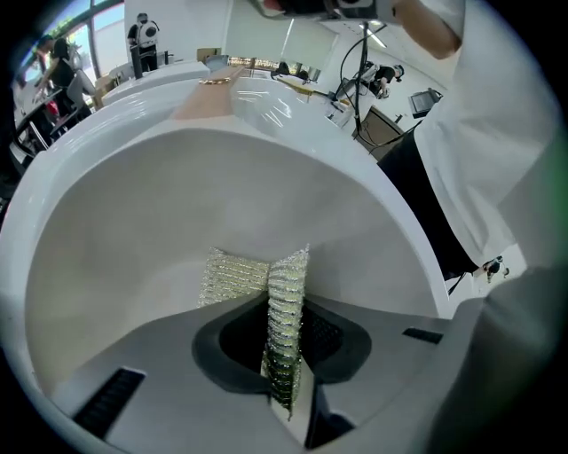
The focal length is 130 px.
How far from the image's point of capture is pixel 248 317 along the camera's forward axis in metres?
0.076

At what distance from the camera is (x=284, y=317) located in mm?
84

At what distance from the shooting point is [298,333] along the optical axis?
0.080 meters

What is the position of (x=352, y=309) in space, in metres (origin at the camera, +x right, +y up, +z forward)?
(0.044, -0.050, 0.067)

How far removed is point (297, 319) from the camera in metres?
0.081

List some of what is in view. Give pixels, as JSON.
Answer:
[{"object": "silvery mesh scrubber", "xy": [287, 296]}]

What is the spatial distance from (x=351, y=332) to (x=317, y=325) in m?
0.027

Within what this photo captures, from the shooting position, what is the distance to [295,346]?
7.8 cm

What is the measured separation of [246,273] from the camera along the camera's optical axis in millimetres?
118

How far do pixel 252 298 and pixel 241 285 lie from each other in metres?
0.027

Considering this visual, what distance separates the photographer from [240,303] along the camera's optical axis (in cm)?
8.4

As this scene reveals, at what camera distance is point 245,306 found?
8.1cm

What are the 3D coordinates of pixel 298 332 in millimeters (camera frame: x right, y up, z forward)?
(13, -76, 80)
